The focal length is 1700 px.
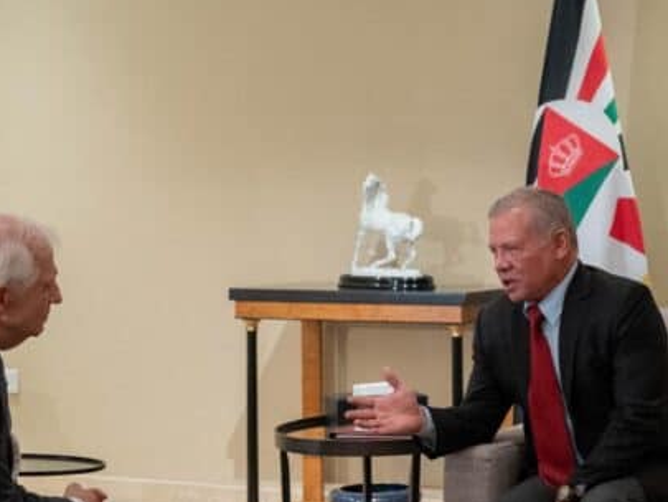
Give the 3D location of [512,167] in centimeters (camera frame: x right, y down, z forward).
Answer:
(59, -28, 560)

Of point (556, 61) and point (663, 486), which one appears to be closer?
point (663, 486)

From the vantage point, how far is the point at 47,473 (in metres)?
4.11

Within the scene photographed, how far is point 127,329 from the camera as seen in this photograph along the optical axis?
21.0ft

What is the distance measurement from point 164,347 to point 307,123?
3.33ft

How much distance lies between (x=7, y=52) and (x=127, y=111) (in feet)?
1.93

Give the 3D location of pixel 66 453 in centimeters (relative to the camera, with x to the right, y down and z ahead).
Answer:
(-102, 78, 660)

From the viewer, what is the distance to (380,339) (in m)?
5.83

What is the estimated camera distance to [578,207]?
5.06m

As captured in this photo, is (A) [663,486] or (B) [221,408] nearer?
(A) [663,486]

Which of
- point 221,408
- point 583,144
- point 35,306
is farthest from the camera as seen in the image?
point 221,408

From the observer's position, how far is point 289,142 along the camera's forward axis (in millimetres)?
6044

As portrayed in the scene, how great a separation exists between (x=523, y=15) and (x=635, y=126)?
552 millimetres

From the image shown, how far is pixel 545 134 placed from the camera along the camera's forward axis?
517 centimetres

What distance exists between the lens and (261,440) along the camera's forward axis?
6.13 meters

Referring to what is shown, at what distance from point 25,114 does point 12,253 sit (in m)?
3.68

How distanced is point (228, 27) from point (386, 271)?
126 cm

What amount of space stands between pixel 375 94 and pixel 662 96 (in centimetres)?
105

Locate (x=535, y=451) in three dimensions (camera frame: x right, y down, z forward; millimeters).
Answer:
(440, 439, 3685)

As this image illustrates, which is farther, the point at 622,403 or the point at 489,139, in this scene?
the point at 489,139

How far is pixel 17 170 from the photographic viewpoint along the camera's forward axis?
6.60 metres

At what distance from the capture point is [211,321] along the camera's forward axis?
20.4 ft

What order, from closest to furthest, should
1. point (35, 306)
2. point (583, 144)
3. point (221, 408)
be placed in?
point (35, 306) → point (583, 144) → point (221, 408)
